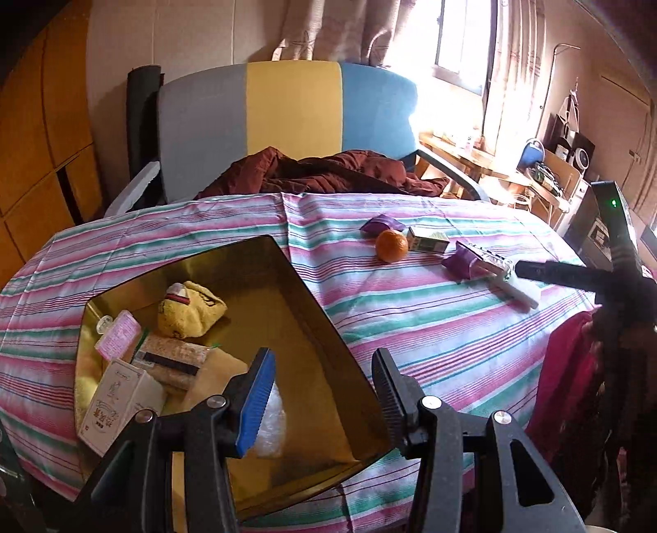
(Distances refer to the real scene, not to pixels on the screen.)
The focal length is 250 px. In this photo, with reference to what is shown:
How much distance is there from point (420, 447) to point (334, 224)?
398 millimetres

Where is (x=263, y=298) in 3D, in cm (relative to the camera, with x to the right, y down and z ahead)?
(-7.5, 1.5, 30.8)

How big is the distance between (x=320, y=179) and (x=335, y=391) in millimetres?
508

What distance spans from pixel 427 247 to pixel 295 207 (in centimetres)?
26.3

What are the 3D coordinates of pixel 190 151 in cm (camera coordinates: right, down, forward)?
(-52.5, -53.7, 79.3)

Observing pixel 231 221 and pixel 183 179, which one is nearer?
pixel 231 221

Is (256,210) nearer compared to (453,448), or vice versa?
(453,448)

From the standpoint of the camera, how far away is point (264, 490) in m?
0.161

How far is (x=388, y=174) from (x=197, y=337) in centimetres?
61.2

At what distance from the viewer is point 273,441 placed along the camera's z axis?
0.560 ft

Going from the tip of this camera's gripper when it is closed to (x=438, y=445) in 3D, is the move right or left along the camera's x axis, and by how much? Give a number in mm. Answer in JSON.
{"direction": "right", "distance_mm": 32}

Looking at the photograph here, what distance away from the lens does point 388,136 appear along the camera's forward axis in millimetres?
931

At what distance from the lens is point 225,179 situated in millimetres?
572

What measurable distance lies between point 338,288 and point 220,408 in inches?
10.46

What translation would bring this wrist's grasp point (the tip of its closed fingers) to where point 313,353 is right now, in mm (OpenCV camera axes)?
(-9, 36, 131)

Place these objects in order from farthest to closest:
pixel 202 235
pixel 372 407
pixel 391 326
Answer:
pixel 202 235, pixel 391 326, pixel 372 407

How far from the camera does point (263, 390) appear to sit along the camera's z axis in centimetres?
9.3

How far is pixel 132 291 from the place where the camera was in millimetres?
258

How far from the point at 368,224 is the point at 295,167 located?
1.065ft

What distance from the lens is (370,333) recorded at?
0.280m

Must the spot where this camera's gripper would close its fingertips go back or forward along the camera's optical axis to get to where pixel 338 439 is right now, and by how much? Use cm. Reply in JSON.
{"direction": "forward", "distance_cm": 6.9}

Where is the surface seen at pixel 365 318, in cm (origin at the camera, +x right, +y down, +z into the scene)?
(5.0, 3.8, 29.3)

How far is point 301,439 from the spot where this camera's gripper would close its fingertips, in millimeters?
126

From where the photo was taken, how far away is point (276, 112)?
788 mm

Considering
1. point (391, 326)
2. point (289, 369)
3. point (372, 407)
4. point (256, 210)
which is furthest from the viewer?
point (256, 210)

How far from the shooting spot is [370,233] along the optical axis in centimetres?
42.0

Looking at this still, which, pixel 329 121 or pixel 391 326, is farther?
pixel 329 121
